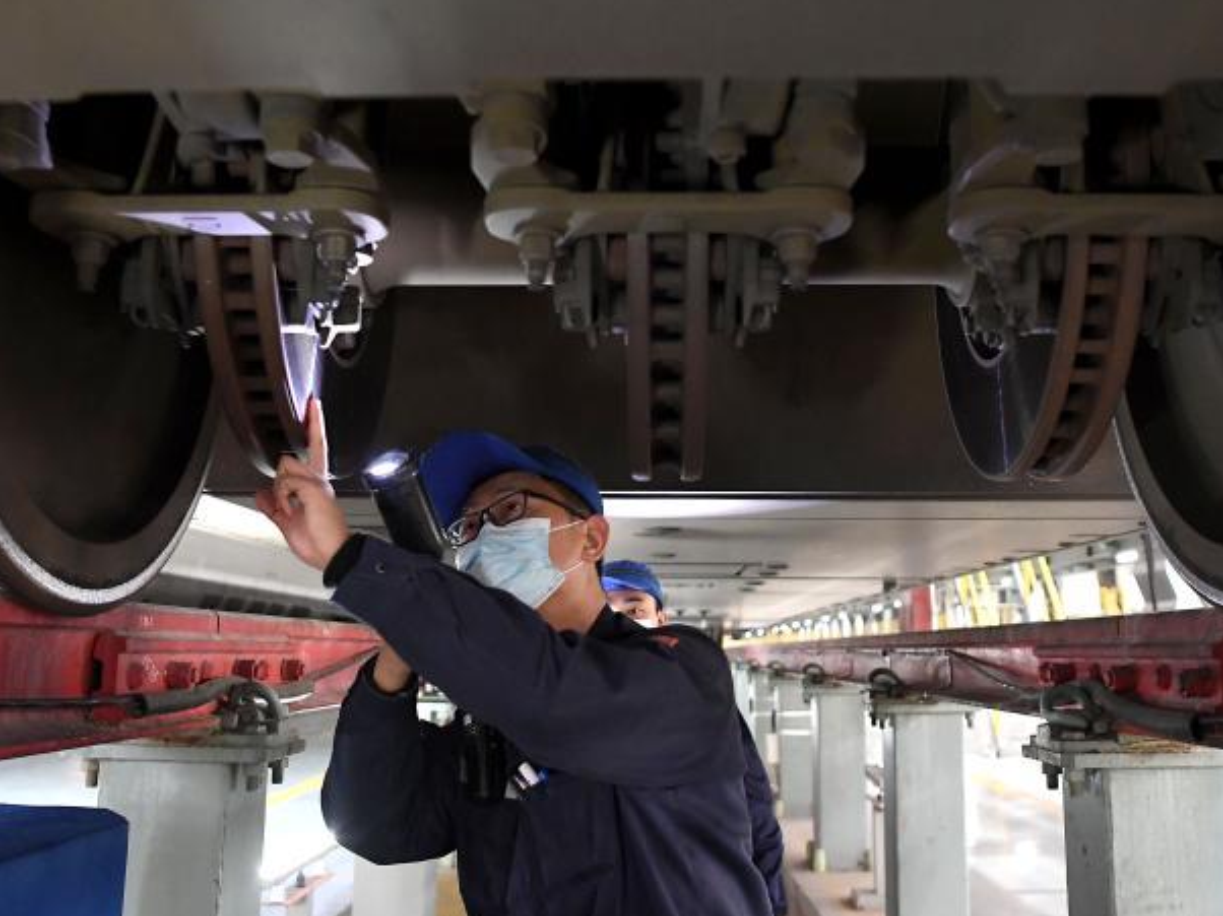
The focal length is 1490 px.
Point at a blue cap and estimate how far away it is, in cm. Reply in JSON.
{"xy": [488, 462], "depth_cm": 171.1}
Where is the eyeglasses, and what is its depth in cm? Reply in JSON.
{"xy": [502, 514], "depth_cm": 164.9}
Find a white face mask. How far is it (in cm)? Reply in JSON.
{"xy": [515, 559], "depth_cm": 163.1}
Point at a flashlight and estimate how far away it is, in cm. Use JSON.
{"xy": [433, 543], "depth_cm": 181.7}
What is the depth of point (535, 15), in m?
1.086
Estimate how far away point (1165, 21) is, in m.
1.091
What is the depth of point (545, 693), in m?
1.369
